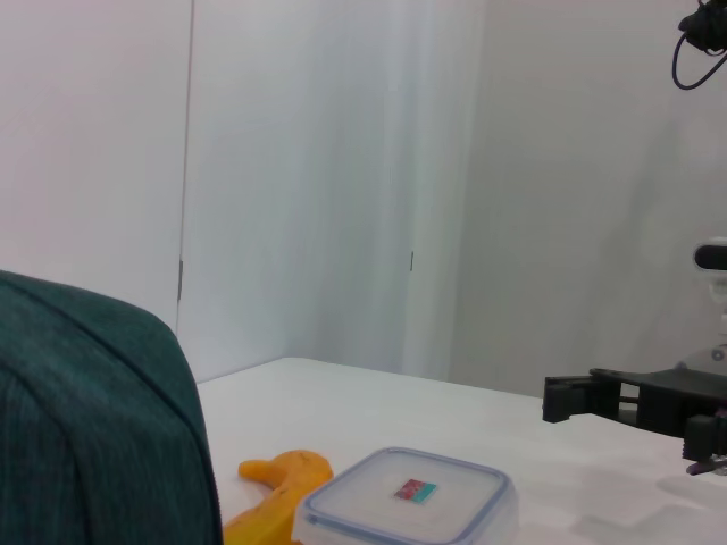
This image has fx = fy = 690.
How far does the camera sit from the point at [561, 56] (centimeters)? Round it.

143 cm

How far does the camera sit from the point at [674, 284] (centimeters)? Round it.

136 cm

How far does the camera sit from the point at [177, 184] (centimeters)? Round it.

70 cm

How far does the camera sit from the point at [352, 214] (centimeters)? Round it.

106 cm

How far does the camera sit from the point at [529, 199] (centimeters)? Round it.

146 cm

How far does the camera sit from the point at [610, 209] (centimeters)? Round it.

140 cm

